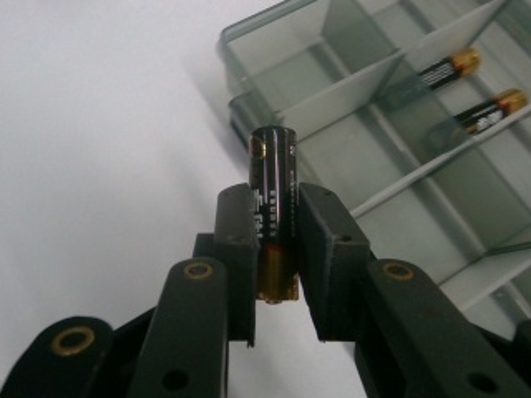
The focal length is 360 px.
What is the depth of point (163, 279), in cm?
17.3
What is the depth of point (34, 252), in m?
0.18
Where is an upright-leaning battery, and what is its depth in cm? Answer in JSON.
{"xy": [272, 140], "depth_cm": 10.2}
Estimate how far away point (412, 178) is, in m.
0.14
